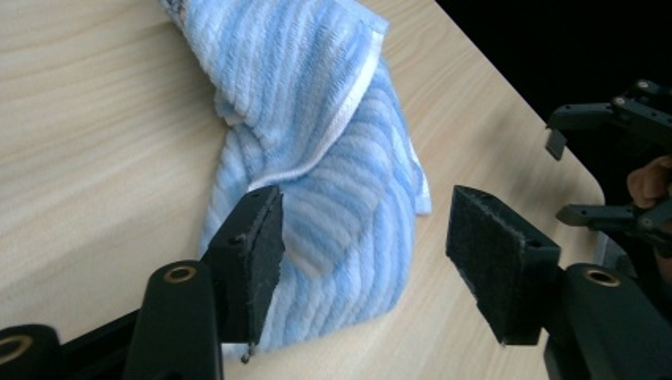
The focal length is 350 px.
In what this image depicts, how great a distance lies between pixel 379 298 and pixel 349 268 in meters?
0.026

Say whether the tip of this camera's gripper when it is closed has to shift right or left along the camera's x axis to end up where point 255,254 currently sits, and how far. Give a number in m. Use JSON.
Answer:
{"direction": "left", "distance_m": 0.028}

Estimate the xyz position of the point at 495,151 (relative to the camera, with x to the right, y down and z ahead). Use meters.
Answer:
(0.150, -0.037, 0.323)

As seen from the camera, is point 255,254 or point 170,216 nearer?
point 255,254

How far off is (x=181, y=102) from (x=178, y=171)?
0.044 meters

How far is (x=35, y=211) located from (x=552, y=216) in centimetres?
37.5

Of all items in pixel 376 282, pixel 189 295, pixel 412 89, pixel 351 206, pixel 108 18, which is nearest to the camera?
pixel 189 295

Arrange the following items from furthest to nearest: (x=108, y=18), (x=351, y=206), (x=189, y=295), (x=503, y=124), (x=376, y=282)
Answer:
(x=503, y=124), (x=108, y=18), (x=376, y=282), (x=351, y=206), (x=189, y=295)

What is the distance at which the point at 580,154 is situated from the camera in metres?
0.419

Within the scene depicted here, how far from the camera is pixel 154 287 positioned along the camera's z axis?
6.3 centimetres

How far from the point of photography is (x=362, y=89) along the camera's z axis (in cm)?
15.4

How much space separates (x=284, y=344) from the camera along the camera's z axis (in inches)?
6.12

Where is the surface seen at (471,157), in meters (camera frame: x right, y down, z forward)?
(0.119, -0.029, 0.301)

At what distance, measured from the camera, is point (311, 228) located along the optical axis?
0.136 meters

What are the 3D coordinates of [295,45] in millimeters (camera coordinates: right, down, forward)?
(-19, -66, 157)

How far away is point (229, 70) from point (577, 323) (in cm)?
15.2

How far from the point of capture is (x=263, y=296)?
0.083 metres

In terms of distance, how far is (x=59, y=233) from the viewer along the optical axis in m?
0.142

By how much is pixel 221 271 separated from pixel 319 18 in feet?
0.418

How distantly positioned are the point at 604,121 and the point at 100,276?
1.130ft

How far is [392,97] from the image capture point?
16.3cm

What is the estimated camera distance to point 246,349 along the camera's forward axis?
0.509 ft

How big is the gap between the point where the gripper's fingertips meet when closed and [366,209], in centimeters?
2.7

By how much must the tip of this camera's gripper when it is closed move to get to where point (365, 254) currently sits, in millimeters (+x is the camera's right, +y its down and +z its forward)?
(4, 22, 47)

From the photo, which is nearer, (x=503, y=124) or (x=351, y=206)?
(x=351, y=206)

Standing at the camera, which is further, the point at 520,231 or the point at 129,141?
the point at 129,141

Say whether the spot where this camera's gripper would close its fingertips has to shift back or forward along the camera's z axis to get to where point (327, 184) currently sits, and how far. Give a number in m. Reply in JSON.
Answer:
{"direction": "forward", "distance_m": 0.032}
